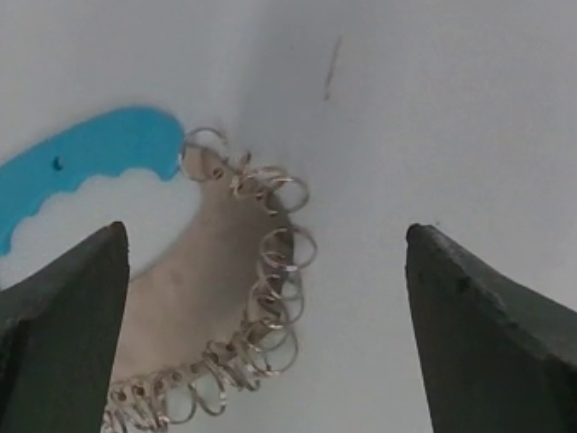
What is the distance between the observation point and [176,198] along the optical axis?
0.274 meters

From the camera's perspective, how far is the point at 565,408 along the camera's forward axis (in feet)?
0.242

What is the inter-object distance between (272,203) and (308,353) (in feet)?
0.200

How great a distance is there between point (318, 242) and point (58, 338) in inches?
6.54

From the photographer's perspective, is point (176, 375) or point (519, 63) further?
point (176, 375)

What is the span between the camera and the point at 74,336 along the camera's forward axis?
0.366 ft

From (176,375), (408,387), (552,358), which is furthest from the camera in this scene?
(176,375)

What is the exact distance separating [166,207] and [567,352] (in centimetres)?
21.1

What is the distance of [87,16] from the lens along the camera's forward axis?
275mm

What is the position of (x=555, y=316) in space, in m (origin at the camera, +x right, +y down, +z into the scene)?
(0.039, 0.014, 0.098)

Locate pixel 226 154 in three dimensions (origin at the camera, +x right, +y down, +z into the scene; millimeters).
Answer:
(-25, -25, 267)

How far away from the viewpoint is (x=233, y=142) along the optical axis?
10.49 inches

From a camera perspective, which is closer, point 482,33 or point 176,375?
point 482,33

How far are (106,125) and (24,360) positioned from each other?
0.658ft

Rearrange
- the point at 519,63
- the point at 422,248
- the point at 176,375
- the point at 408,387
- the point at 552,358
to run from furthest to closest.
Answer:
1. the point at 176,375
2. the point at 408,387
3. the point at 519,63
4. the point at 422,248
5. the point at 552,358

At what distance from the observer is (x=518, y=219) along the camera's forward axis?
0.245m

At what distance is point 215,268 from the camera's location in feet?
0.896

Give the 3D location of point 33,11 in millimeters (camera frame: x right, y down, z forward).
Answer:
(-111, -89, 281)

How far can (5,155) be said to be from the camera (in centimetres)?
29.1

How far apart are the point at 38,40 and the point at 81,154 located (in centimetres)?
5.4

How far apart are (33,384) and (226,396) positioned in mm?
193

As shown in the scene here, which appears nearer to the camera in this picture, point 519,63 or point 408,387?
point 519,63

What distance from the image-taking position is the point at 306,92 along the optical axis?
0.257 metres
